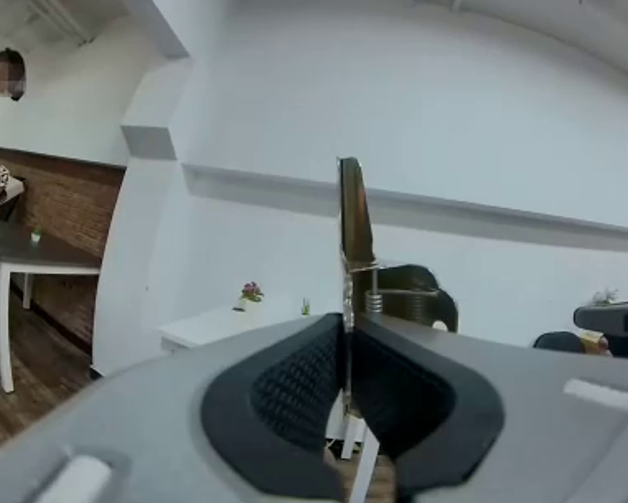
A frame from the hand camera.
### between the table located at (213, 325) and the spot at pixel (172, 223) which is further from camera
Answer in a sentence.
Of the two, the table located at (213, 325) and the spot at pixel (172, 223), the farther is the spot at pixel (172, 223).

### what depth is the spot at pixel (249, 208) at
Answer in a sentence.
From the viewpoint of this photo, the spot at pixel (249, 208) is 1467 mm away.

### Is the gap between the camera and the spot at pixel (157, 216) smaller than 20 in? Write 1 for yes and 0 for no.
0

